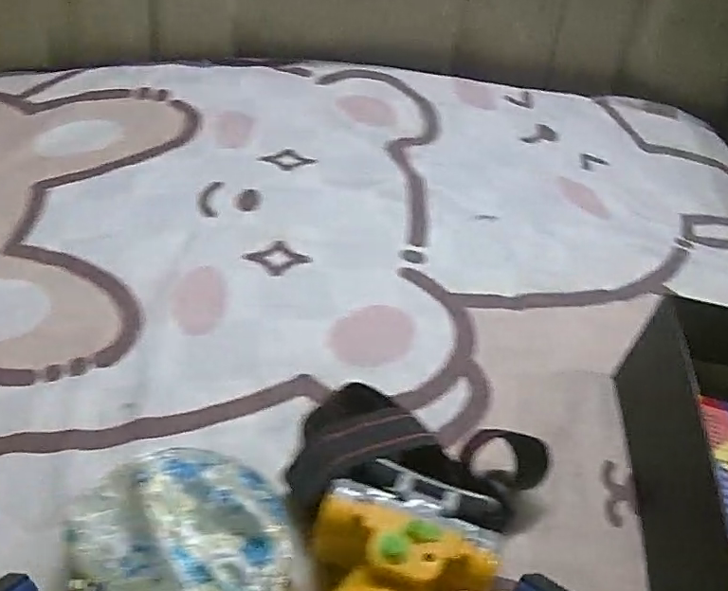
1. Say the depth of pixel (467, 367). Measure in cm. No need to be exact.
around 37 centimetres
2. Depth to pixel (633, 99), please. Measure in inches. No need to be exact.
around 25 inches
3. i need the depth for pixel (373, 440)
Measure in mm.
around 279 millimetres
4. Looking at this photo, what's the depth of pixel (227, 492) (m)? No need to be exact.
around 0.27 metres
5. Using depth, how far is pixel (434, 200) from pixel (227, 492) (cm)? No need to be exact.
around 27 centimetres
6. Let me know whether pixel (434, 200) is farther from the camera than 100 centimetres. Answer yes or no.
no
